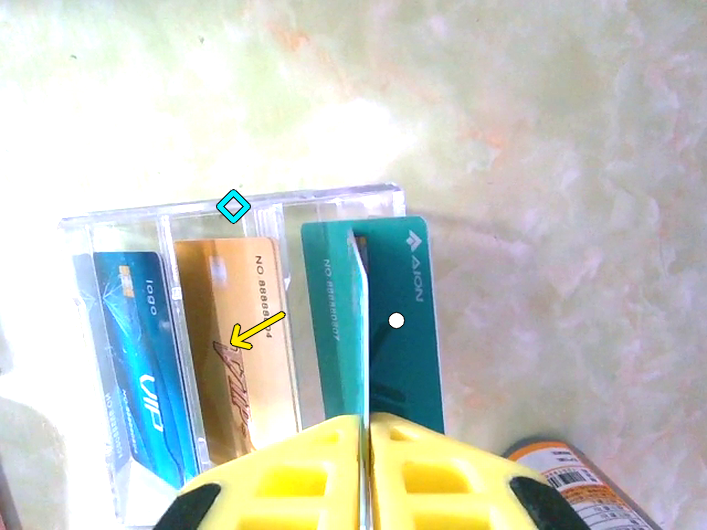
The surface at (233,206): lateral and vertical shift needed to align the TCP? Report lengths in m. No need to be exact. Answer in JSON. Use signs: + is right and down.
{"right_m": -0.04, "down_m": -0.04}

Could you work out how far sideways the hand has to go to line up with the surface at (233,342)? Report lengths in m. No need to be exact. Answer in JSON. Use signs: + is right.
{"right_m": -0.04}

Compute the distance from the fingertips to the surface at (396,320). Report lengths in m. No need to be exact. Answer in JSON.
{"estimate_m": 0.03}

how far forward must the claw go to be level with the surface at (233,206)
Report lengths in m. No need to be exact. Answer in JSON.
{"estimate_m": 0.05}

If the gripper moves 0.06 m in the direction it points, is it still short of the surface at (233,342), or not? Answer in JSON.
{"estimate": false}

